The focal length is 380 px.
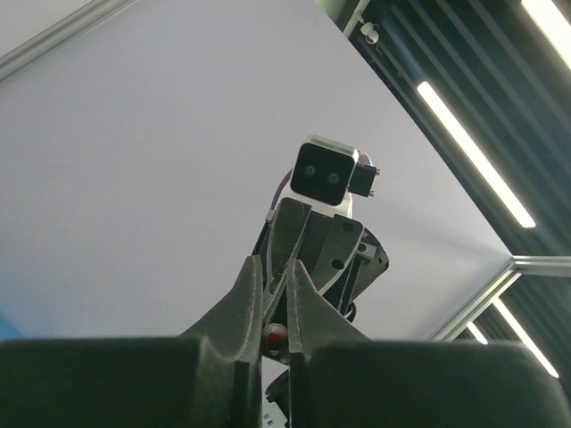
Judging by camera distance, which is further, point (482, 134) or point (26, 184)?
point (482, 134)

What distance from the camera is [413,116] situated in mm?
2775

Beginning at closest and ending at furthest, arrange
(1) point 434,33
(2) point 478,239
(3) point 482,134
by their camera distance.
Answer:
(2) point 478,239
(1) point 434,33
(3) point 482,134

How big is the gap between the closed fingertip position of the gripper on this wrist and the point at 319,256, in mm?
83

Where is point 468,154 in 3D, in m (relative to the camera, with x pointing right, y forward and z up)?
(1.191, 2.487, 0.385)

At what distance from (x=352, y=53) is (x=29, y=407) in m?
0.973

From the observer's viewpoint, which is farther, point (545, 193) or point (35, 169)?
point (545, 193)

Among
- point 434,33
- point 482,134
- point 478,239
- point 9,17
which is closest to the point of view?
point 9,17

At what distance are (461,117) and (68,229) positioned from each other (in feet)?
7.694

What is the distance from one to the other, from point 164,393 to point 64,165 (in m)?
0.891

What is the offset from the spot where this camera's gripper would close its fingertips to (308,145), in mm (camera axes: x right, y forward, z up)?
(19, 129, 70)

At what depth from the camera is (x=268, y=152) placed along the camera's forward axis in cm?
85.8

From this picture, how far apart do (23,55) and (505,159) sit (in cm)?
244.0

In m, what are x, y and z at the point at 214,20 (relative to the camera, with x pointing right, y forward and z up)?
(-0.160, 0.861, 0.434)

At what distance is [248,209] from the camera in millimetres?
843

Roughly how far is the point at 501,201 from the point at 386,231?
212.7 centimetres

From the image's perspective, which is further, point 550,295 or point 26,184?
point 550,295

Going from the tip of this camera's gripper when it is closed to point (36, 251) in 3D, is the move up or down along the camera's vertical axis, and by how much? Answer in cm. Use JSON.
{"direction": "down", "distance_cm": 5.4}

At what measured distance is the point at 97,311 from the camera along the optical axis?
774mm

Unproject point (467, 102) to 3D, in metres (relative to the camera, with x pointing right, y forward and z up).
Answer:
(1.071, 2.258, 0.655)

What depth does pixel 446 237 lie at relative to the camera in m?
0.899

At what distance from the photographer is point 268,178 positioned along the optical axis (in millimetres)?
854

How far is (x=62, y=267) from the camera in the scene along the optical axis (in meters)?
0.771

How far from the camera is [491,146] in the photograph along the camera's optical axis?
2.370 meters

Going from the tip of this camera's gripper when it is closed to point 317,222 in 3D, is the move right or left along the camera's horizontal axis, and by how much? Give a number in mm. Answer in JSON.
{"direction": "right", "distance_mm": 24}

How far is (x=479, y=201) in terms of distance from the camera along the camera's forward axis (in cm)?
283.6

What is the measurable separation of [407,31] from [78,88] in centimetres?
203.9
